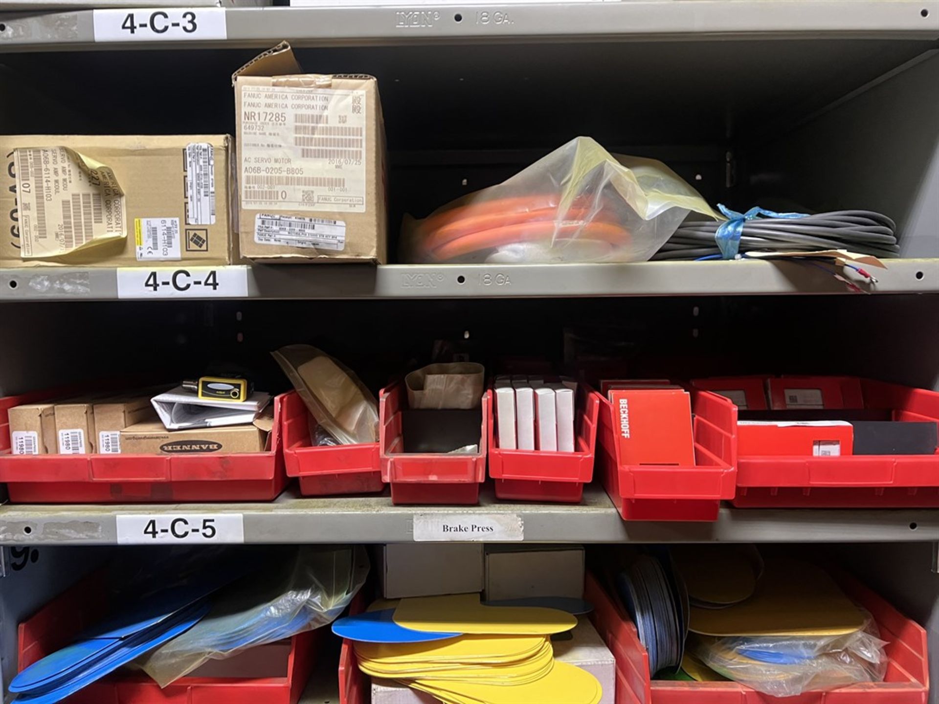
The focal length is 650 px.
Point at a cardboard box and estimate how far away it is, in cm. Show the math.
Position in the image: (309, 164)
Edge pixels: (284, 42), (329, 260)
Size in the image = sqrt((329 - 284)^2 + (260 - 42)^2) = 223 px
Actual size ≈ 19.5 cm
Distance from the camera = focal length * actual size / size in the image = 650 * 19.5 / 223 = 56.8 cm
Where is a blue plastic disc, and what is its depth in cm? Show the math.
Position in the image: (383, 629)
Edge pixels: (332, 624), (461, 634)
Size in the image = sqrt((461 - 332)^2 + (634 - 624)^2) = 129 px
Actual size ≈ 13.3 cm
Distance from the camera = focal length * actual size / size in the image = 650 * 13.3 / 129 = 67.0 cm
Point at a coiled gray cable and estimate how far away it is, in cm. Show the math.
Position in the image: (792, 234)
Edge pixels: (662, 246), (895, 231)
Size in the image = sqrt((895 - 662)^2 + (246 - 231)^2) = 233 px
Actual size ≈ 21.9 cm
Distance from the camera = focal length * actual size / size in the image = 650 * 21.9 / 233 = 61.1 cm
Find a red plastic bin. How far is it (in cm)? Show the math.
Position in the image: (674, 480)
Edge pixels: (607, 493), (736, 443)
Size in the image = sqrt((736 - 607)^2 + (493 - 443)^2) = 138 px
Actual size ≈ 12.7 cm
Distance from the camera = focal length * actual size / size in the image = 650 * 12.7 / 138 = 59.8 cm
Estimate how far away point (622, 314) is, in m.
0.957
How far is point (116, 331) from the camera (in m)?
0.866
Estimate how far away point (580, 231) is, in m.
0.607
